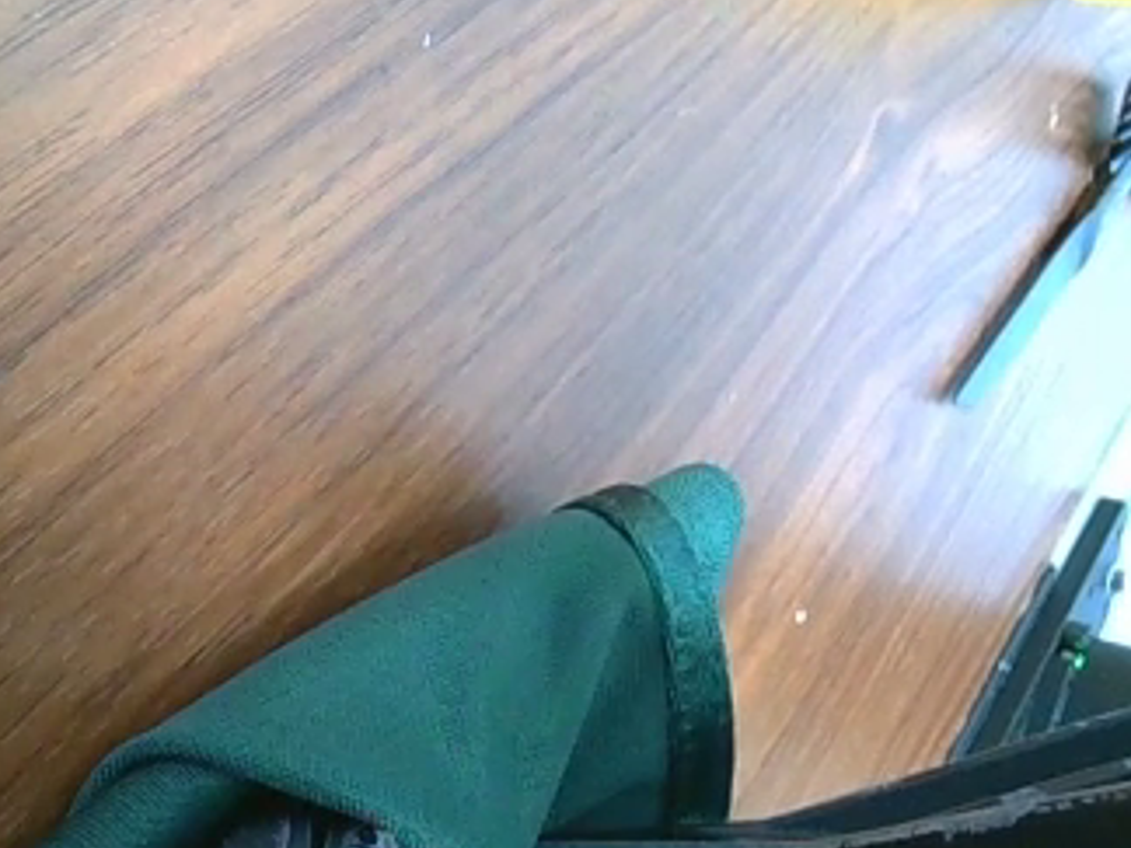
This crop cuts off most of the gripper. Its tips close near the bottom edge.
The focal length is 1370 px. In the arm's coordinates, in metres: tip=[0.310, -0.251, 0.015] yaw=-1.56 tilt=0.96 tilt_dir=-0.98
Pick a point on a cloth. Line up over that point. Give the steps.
Cloth: at (528, 692)
Spot straight below the gripper: (317, 822)
Gap right in the picture ≈ 0.018 m
Gap up in the picture ≈ 0.013 m
Picture right, in the arm's axes = (cos(yaw), sin(yaw)) = (cos(-1.56), sin(-1.56)) = (0.011, -1.000)
Picture up, in the arm's axes = (-sin(yaw), cos(yaw)) = (1.000, 0.011)
Move = gap right × picture right + gap up × picture up = 0.018 × (0.011, -1.000) + 0.013 × (1.000, 0.011) = (0.013, -0.018) m
New position = tip + move = (0.310, -0.251) + (0.013, -0.018) = (0.323, -0.269) m
Distance to move = √(0.013² + (-0.018)²) = 0.022 m
Lined up already (within 0.02 m)? 0.022 ≥ 0.02, so no
